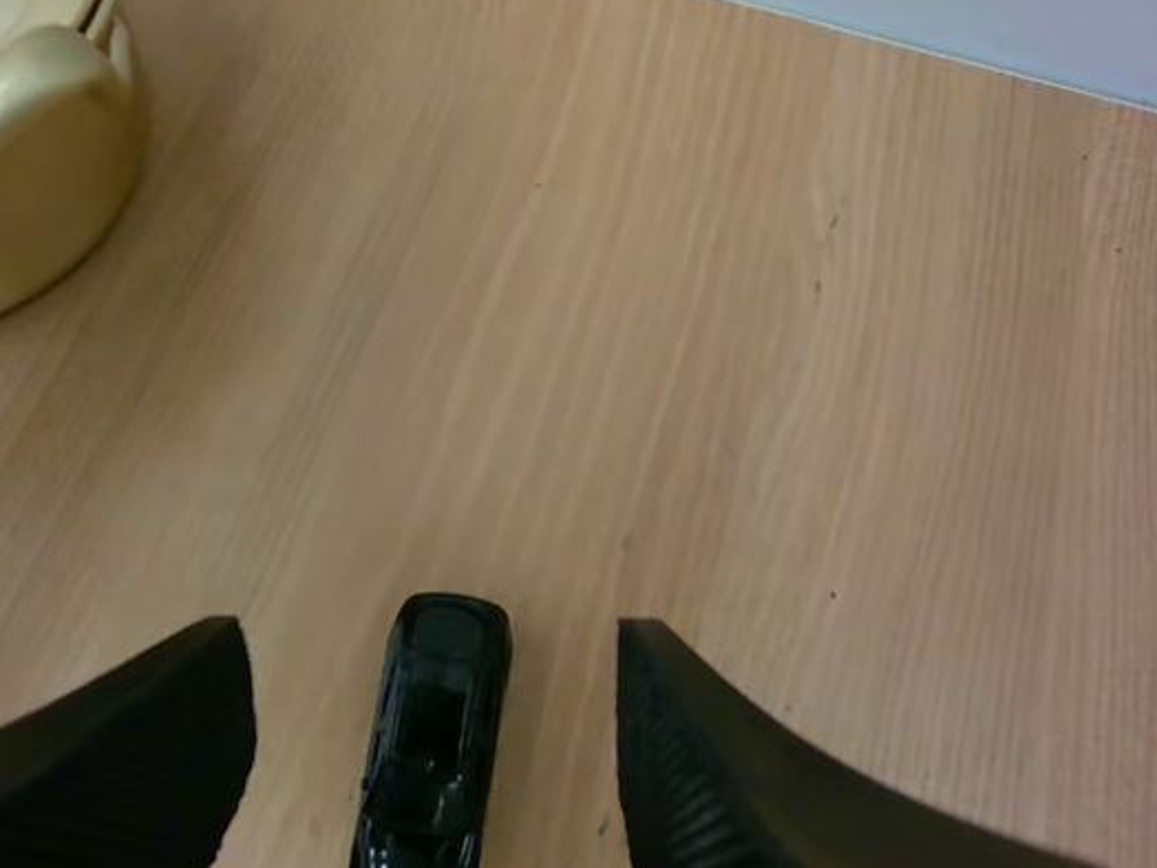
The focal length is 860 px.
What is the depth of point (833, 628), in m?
0.211
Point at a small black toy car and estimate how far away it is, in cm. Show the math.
Position in the image: (431, 756)
Edge pixels: (370, 748), (494, 767)
Span in pixels = sqrt((494 - 370)**2 + (767 - 748)**2) = 125 px
Actual span ~ 2.7 cm
Depth = focal length * actual span / span in pixels = 860 * 2.7 / 125 = 18.6 cm
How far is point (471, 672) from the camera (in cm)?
18.6
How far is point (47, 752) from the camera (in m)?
0.080
